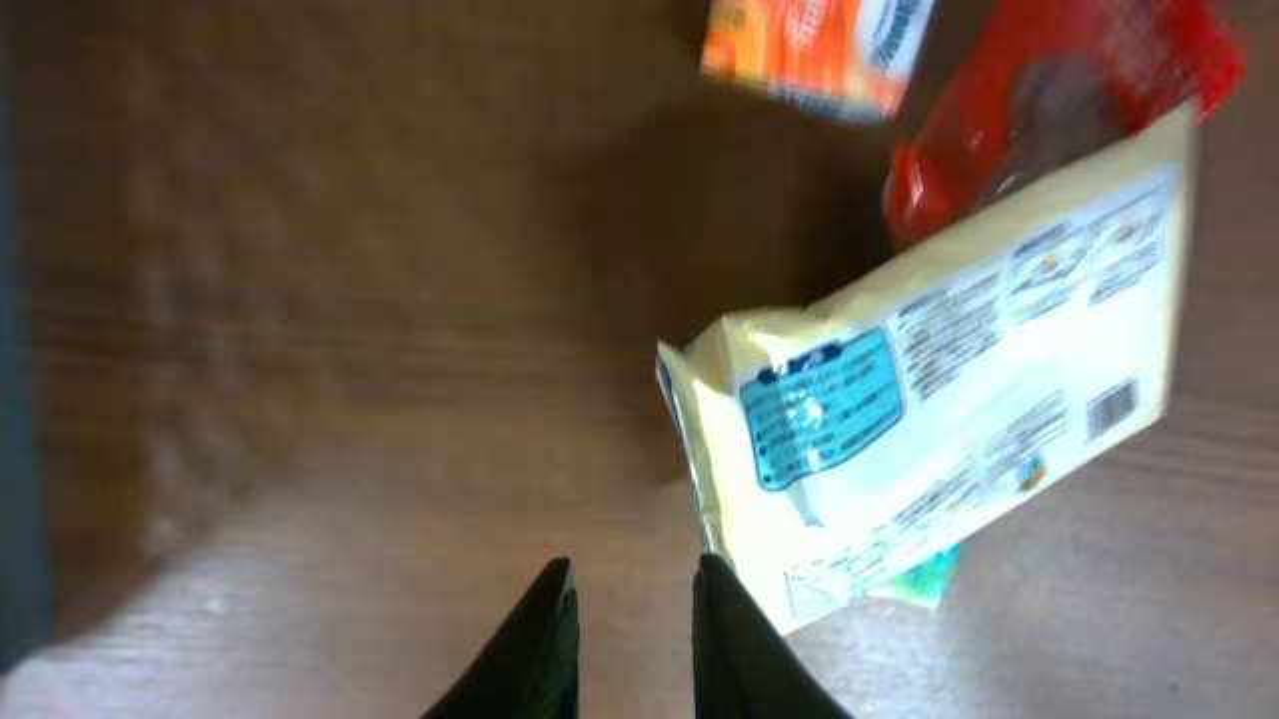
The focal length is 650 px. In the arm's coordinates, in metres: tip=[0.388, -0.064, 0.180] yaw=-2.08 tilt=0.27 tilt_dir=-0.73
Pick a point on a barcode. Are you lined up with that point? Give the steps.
Barcode: at (1112, 408)
Where the gripper would land: (612, 355)
Gap right in the image ~ 0.197 m
Gap up in the image ~ -0.014 m
Image right, in the arm's axes = (cos(yaw), sin(yaw)) = (cos(-2.08), sin(-2.08)) = (-0.487, -0.873)
Image up, in the arm's axes = (-sin(yaw), cos(yaw)) = (0.873, -0.487)
Move = gap right * image right + gap up * image up = 0.197 * (-0.487, -0.873) + (-0.014) * (0.873, -0.487) = (-0.108, -0.165) m
Target = tip + move = (0.388, -0.064) + (-0.108, -0.165) = (0.280, -0.229) m
Distance to move = sqrt((-0.108)**2 + (-0.165)**2) = 0.197 m
Lined up (within 0.02 m)? 0.197 >= 0.02, so no
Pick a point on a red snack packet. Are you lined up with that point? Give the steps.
Red snack packet: at (1086, 66)
Where the gripper would land: (612, 355)
Gap right in the image ~ 0.169 m
Gap up in the image ~ 0.112 m
Image right, in the arm's axes = (cos(yaw), sin(yaw)) = (cos(-2.08), sin(-2.08)) = (-0.487, -0.873)
Image up, in the arm's axes = (-sin(yaw), cos(yaw)) = (0.873, -0.487)
Move = gap right * image right + gap up * image up = 0.169 * (-0.487, -0.873) + 0.112 * (0.873, -0.487) = (0.015, -0.202) m
Target = tip + move = (0.388, -0.064) + (0.015, -0.202) = (0.403, -0.266) m
Distance to move = sqrt(0.015**2 + (-0.202)**2) = 0.203 m
Lined up (within 0.02 m)? 0.203 >= 0.02, so no
